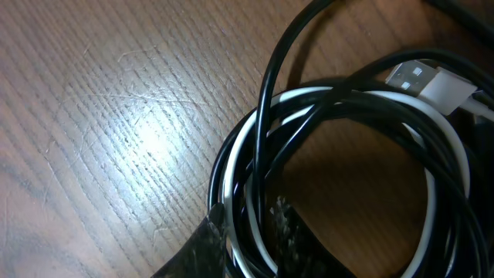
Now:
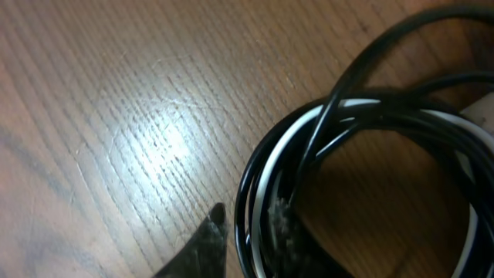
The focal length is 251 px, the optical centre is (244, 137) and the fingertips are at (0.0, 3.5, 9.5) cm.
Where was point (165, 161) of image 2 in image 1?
[138, 157]
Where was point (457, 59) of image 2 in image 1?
[414, 36]
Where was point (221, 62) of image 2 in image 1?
[188, 54]
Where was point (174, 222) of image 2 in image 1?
[151, 216]
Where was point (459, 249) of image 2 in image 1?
[421, 221]
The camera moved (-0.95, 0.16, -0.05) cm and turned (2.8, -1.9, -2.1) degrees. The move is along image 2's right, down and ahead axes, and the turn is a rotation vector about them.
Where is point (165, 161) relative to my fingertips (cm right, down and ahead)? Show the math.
Match in image 1: (138, 157)
Lens distortion: small
Without the rotation = (138, 157) rotated by (-2.8, 1.9, 2.1) degrees = (146, 165)
Disparity in x = 146 − 165 = -19 px
Pixels from centre = 146 − 244 = -98 px
Depth = (focal length × move right − pixels from centre × move ahead) ÷ disparity = (251 × (-0.95) − (-98) × (-0.05)) ÷ (-19) = (-238.45 − 4.9) ÷ (-19) = -243.35 ÷ (-19) = 12.8 cm
Right of the camera = (x − centre x) × depth ÷ focal length = (165 − 244) × 12.8 ÷ 251 = -4.0 cm
Down from the camera = (y − centre y) × depth ÷ focal length = (161 − 137) × 12.8 ÷ 251 = 1.2 cm
Offset = (right, down, depth) − fingertips = (-4.0, 1.2, 12.8) − (0.0, 3.5, 9.5) = (-4.0, -2.3, 3.3) cm
Is that point where the fingertips would close? no
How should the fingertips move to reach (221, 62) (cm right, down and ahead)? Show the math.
Match in image 1: (188, 54)
Lens distortion: small
Without the rotation = (188, 54) rotated by (-2.8, 1.9, 2.1) degrees = (200, 66)
Disparity in x = 200 − 221 = -21 px
Pixels from centre = 200 − 244 = -44 px
Depth = (focal length × move right − pixels from centre × move ahead) ÷ disparity = (251 × (-0.95) − (-44) × (-0.05)) ÷ (-21) = (-238.45 − 2.2) ÷ (-21) = -240.65 ÷ (-21) = 11.5 cm
Right of the camera = (x − centre x) × depth ÷ focal length = (221 − 244) × 11.5 ÷ 251 = -1.1 cm
Down from the camera = (y − centre y) × depth ÷ focal length = (62 − 137) × 11.5 ÷ 251 = -3.4 cm
Offset = (right, down, depth) − fingertips = (-1.1, -3.4, 11.5) − (0.0, 3.5, 9.5) = (-1.1, -6.9, 2.0) cm
Is that point where the fingertips would close? no
